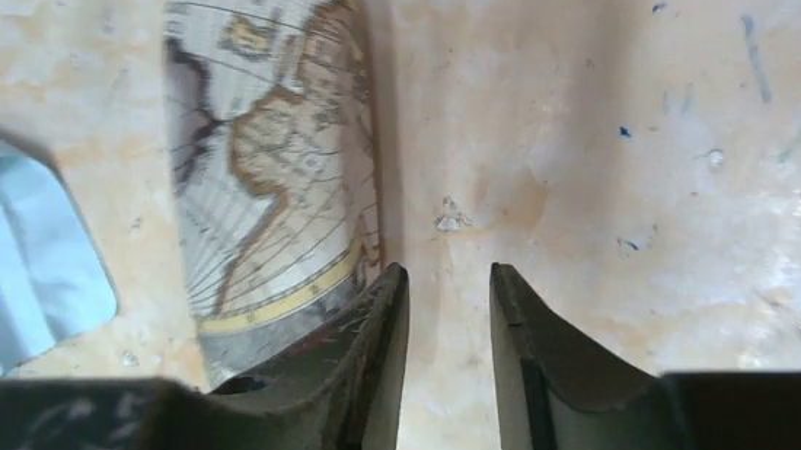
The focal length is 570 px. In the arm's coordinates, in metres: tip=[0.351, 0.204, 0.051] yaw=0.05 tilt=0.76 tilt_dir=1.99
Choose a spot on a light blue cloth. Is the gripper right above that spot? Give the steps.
Light blue cloth: at (56, 293)
Going straight down, the gripper lands at: (492, 239)
Error right in the picture ~ -0.204 m
Error up in the picture ~ -0.044 m
Picture right, in the arm's axes = (cos(yaw), sin(yaw)) = (cos(0.05), sin(0.05)) = (0.999, 0.050)
Picture up, in the arm's axes = (-sin(yaw), cos(yaw)) = (-0.050, 0.999)
Move = error right * picture right + error up * picture up = -0.204 * (0.999, 0.050) + (-0.044) * (-0.050, 0.999) = (-0.202, -0.054) m
Target = tip + move = (0.351, 0.204) + (-0.202, -0.054) = (0.149, 0.150) m
Length of the move = sqrt((-0.202)**2 + (-0.054)**2) = 0.209 m
Lined up (within 0.02 m)? 0.209 >= 0.02, so no
